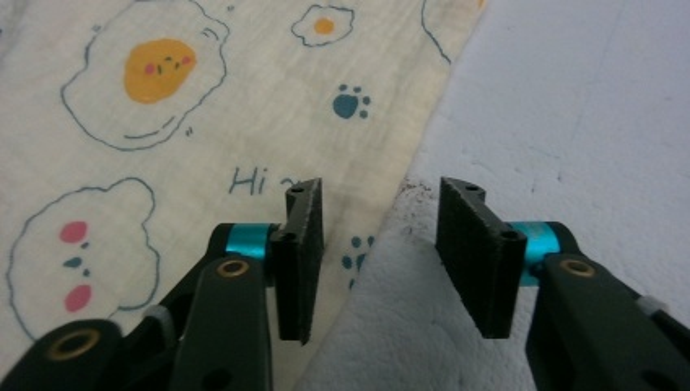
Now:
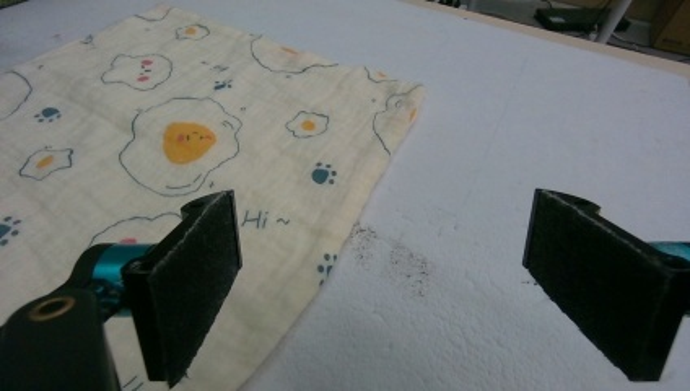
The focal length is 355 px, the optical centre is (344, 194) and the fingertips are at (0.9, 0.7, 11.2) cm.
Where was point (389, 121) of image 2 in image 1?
[446, 11]
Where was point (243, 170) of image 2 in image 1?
[233, 105]
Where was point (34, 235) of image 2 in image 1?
out of view
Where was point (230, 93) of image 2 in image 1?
out of view
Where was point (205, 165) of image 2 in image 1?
[181, 103]
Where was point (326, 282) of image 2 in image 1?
[358, 279]
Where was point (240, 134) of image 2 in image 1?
[227, 47]
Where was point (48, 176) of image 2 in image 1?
out of view
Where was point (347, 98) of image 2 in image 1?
out of view
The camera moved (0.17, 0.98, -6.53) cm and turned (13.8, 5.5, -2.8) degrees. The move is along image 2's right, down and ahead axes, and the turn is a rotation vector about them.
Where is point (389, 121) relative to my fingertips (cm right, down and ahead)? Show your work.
Match in image 1: (446, 11)
Lens distortion: small
With the camera's turn undone = (446, 11) rotated by (-13.8, -5.5, 2.8) degrees = (409, 115)
Shift in x = 409 - 389 = 20 px
Pixels from centre = 409 - 344 = 65 px
Depth = (focal length * move right - pixels from centre * move ahead) / shift = (355 * 0.17 - 65 * (-6.53)) / 20 = (60.35 - (-424.45)) / 20 = 484.8 / 20 = 24.2 cm
Right of the camera = (x - centre x) * depth / focal length = (389 - 344) * 24.2 / 355 = 3.1 cm
Down from the camera = (y - centre y) * depth / focal length = (121 - 194) * 24.2 / 355 = -5.0 cm
From the fingertips = (right, down, depth) - fingertips = (3.1, -5.0, 24.2) - (0.9, 0.7, 11.2) = (2.2, -5.7, 13.0) cm
Between the fingers? no
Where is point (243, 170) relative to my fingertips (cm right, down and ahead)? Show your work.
Match in image 1: (233, 105)
Lens distortion: small
With the camera's turn undone = (233, 105) rotated by (-13.8, -5.5, 2.8) degrees = (201, 185)
Shift in x = 201 - 243 = -42 px
Pixels from centre = 201 - 344 = -143 px
Depth = (focal length * move right - pixels from centre * move ahead) / shift = (355 * 0.17 - (-143) * (-6.53)) / (-42) = (60.35 - 933.79) / (-42) = -873.44 / (-42) = 20.8 cm
Right of the camera = (x - centre x) * depth / focal length = (243 - 344) * 20.8 / 355 = -5.9 cm
Down from the camera = (y - centre y) * depth / focal length = (170 - 194) * 20.8 / 355 = -1.4 cm
From the fingertips = (right, down, depth) - fingertips = (-5.9, -1.4, 20.8) - (0.9, 0.7, 11.2) = (-6.8, -2.1, 9.6) cm
Between the fingers? no
